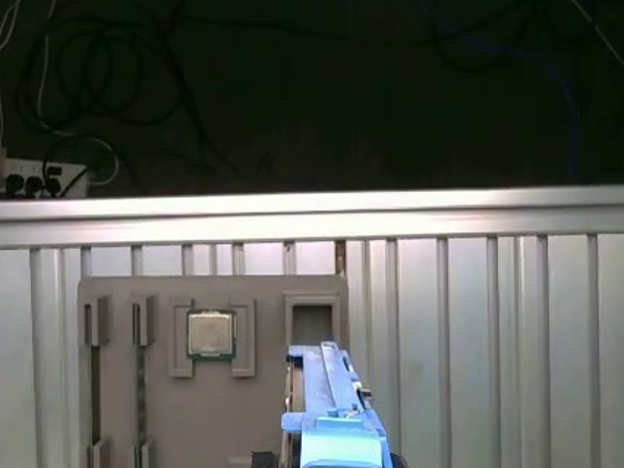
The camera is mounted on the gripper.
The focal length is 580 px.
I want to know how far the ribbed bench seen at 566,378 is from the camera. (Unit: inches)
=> ~18 inches
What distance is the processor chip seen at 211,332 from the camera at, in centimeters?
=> ~43 centimeters
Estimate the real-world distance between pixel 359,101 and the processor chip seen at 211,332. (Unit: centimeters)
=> ~97 centimeters
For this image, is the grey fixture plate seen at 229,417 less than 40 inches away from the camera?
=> yes
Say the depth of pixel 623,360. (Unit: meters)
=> ~0.46 meters
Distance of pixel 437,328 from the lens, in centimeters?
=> ~46 centimeters
